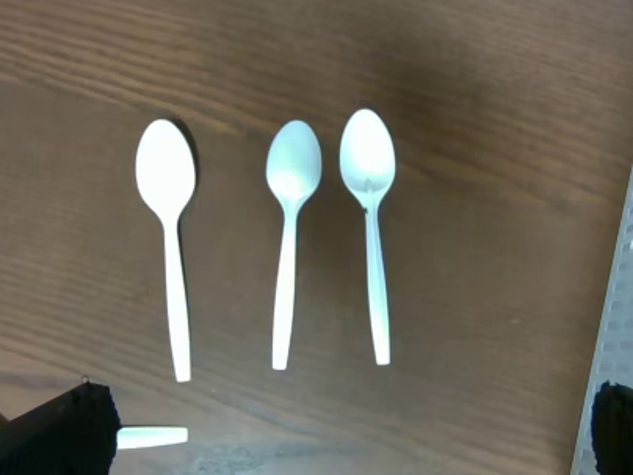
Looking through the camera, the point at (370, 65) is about 37.0 cm away.
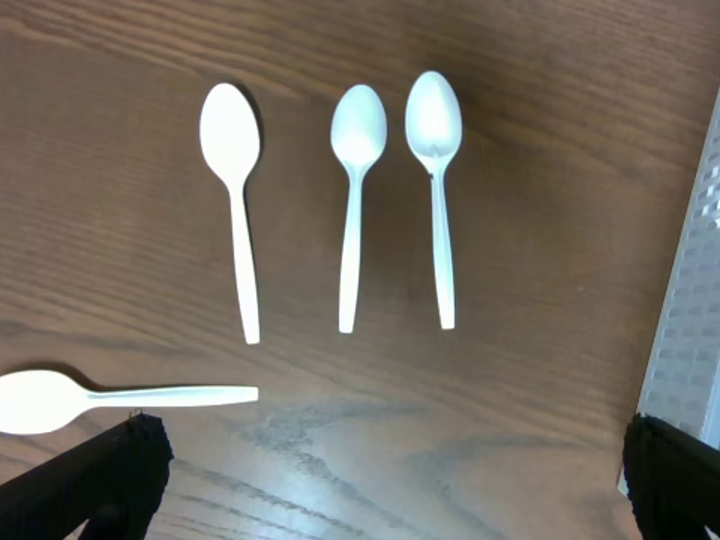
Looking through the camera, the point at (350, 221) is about 32.3 cm away.
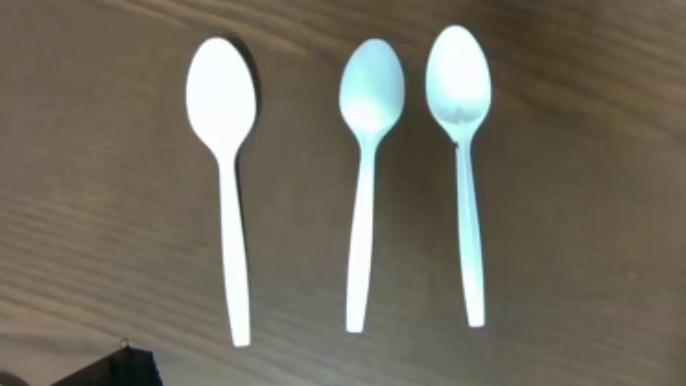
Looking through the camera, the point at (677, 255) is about 31.8 cm away.
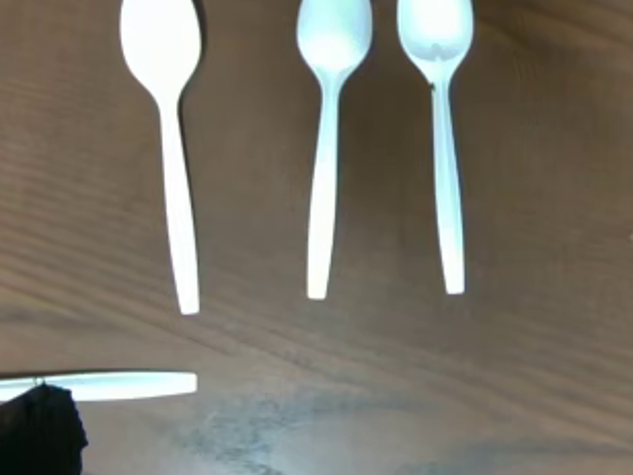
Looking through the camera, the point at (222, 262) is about 32.6 cm away.
